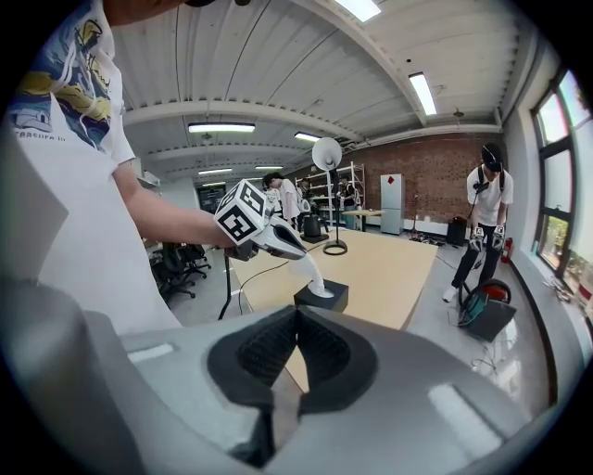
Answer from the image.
distance from camera to the white tissue @ [313, 272] (m): 0.3
distance from camera to the spot at pixel [182, 138] (m): 2.3
distance from camera to the spot at pixel [367, 255] (m): 0.7
distance from camera to the spot at pixel [298, 155] (m): 4.8
distance from camera to the spot at pixel [398, 138] (m): 2.7
distance from camera to the spot at pixel [394, 224] (m): 3.2
